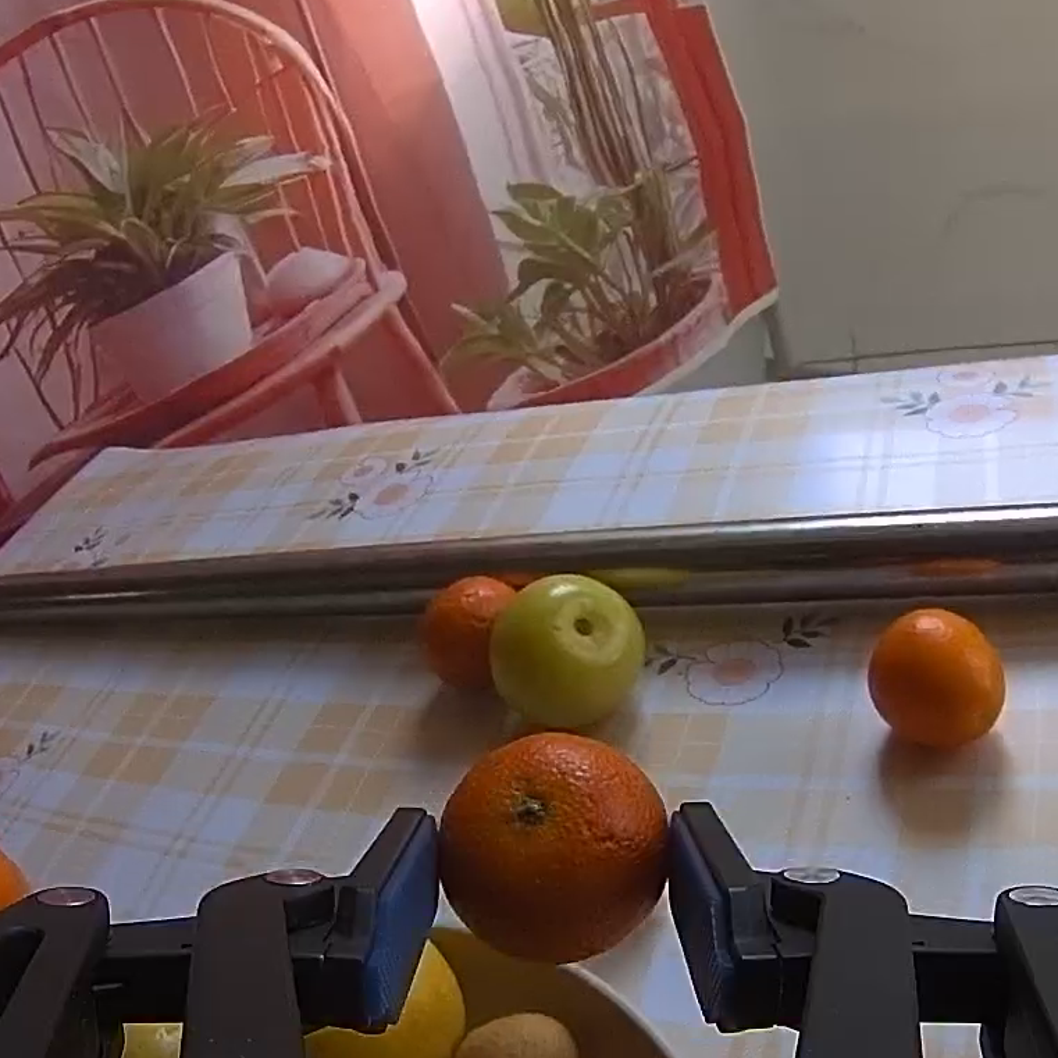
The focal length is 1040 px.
- If a photographer sorted just the green apple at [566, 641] and the orange at [558, 829] into near and far layers, would the green apple go in the foreground or the background?
= the background
- If this photo were turned upside down, which would then appear higher in it: the green apple or the orange at [558, 829]?
= the orange
